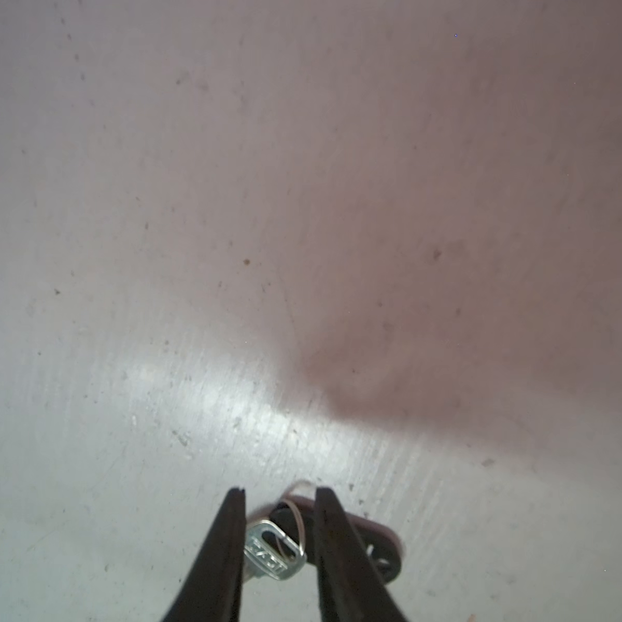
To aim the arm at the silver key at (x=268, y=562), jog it 0.00 m to the left and 0.05 m down.
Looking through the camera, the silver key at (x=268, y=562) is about 0.13 m away.
